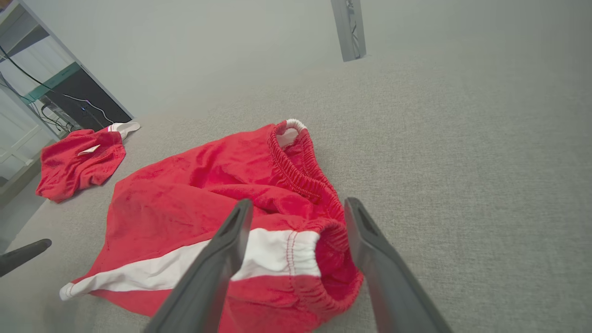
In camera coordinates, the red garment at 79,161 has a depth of 397 millimeters.
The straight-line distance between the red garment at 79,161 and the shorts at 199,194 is 357 millimeters.
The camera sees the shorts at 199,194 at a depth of 206 millimeters.
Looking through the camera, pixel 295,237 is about 116 millimeters away.
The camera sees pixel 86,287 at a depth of 209 millimeters.
